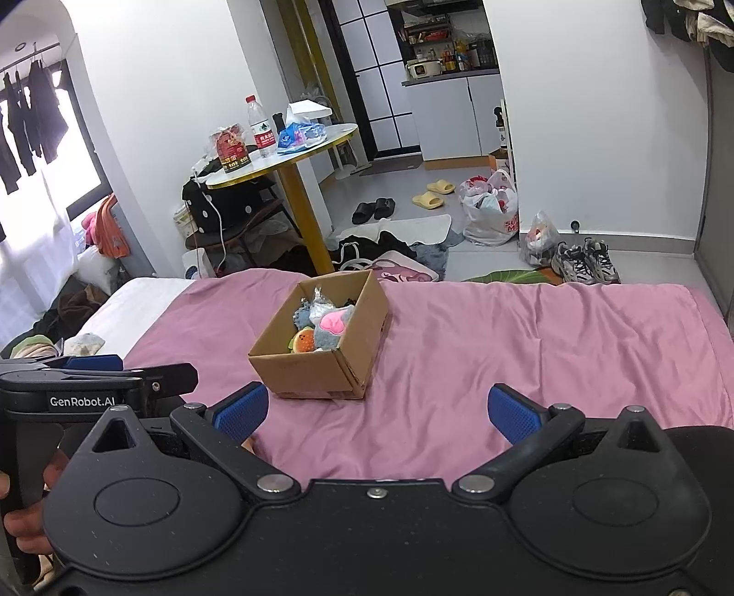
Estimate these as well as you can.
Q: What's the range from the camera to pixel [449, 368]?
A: 0.47 metres
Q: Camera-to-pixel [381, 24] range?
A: 2.24 metres
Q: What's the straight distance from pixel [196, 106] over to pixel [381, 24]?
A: 1.91 metres
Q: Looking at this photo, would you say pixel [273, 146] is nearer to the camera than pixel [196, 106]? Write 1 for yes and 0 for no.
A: 1
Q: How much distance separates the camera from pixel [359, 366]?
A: 0.45 metres
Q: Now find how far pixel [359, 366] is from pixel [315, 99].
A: 3.02 metres
